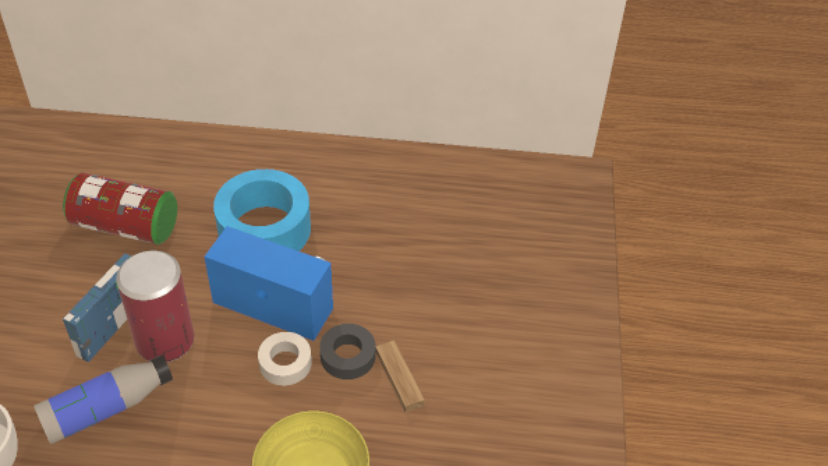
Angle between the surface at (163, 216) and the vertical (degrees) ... 2°
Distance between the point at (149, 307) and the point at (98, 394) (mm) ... 104 mm
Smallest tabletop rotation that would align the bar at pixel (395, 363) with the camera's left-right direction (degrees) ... 66°
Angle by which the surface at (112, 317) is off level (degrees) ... 90°
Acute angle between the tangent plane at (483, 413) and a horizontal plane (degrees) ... 0°
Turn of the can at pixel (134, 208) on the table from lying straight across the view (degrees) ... 15°
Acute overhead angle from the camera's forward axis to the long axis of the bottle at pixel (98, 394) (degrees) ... 56°
